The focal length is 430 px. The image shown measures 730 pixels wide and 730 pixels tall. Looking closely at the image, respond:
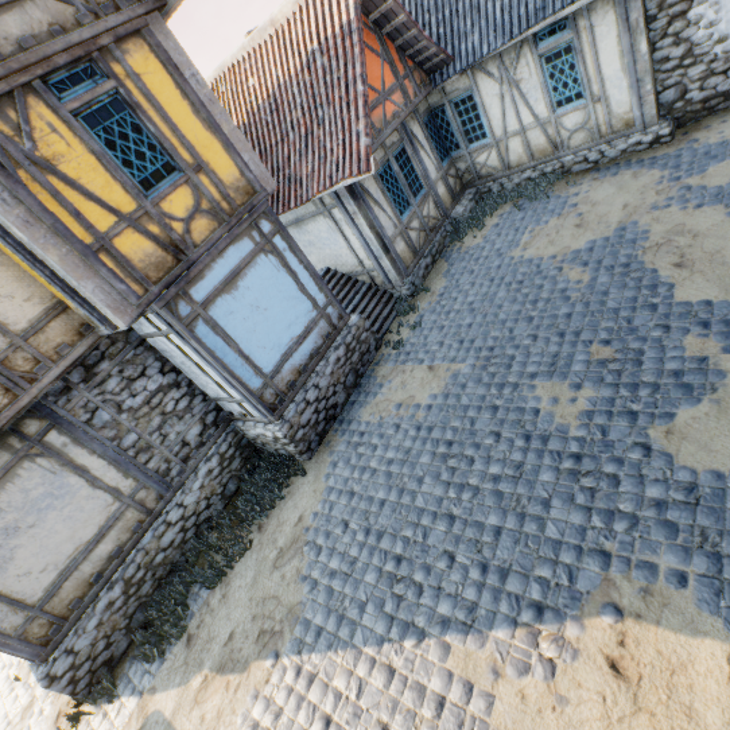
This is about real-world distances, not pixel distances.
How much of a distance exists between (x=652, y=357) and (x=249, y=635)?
7.23 metres

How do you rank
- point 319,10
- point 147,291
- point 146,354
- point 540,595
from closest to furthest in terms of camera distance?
point 540,595 → point 147,291 → point 146,354 → point 319,10

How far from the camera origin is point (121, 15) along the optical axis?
6.73 metres

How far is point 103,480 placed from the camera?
25.2 feet

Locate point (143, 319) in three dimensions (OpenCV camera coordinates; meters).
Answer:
(-3.76, -0.75, 7.58)

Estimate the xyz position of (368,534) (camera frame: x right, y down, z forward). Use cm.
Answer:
(6, 262, 656)

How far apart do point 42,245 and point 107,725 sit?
7.22 m

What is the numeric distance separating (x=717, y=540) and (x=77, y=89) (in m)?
9.67

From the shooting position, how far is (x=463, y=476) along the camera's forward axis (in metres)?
6.36

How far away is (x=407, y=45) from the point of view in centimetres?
1021

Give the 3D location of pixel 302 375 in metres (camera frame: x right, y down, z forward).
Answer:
(-1.26, 0.22, 8.90)

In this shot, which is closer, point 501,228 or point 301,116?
point 301,116

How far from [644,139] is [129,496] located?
44.0 feet

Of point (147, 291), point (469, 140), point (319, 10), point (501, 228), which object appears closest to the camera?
point (147, 291)

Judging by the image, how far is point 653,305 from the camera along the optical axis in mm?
6707

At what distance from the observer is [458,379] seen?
26.2ft

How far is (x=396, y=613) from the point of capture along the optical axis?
541cm

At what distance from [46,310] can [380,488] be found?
579 cm

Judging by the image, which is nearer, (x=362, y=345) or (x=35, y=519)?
(x=35, y=519)

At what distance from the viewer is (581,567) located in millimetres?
4619

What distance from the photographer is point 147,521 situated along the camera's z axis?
319 inches

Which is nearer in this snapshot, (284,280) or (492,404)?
(492,404)

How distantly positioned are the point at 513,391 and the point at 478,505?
211 cm
